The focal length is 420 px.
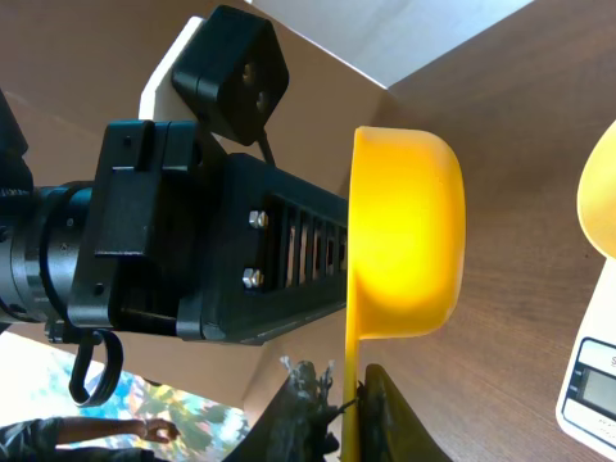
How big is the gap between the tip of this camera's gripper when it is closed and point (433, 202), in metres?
0.05

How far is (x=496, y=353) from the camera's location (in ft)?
1.14

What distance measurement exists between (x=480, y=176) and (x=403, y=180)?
0.43 m

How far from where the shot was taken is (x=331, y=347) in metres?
0.65

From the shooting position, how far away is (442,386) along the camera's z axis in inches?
15.37

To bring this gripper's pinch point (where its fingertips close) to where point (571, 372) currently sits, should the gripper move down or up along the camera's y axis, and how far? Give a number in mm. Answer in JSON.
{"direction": "down", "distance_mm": 59}

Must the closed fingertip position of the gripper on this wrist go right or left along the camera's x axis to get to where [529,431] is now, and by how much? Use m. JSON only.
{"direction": "right", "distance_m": 0.153}

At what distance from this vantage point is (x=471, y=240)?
44.6cm

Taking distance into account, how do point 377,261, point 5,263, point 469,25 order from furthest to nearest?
1. point 469,25
2. point 5,263
3. point 377,261

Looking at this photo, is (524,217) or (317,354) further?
(317,354)

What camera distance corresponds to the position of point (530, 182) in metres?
0.40

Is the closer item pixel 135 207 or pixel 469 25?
pixel 135 207

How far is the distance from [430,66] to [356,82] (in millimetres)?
229

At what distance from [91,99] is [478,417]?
910 millimetres

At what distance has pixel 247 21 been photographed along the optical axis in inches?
6.78

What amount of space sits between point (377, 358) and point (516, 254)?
0.730 feet

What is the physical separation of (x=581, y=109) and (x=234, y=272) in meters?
0.40

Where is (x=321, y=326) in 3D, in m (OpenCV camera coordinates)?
(0.025, 0.165, 0.720)

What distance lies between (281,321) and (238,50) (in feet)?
0.35

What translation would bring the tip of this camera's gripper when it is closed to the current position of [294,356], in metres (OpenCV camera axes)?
(-0.031, 0.196, 0.680)

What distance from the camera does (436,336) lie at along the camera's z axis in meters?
0.43

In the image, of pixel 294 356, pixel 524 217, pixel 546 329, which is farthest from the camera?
pixel 294 356

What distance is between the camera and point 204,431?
2.03 meters

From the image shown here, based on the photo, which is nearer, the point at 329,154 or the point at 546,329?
the point at 546,329

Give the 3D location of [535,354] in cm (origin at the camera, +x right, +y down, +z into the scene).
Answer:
(17.9, 9.7, 31.1)

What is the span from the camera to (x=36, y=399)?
1.80 metres

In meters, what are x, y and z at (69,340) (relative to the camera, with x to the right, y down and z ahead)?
(-0.089, 0.041, 0.164)
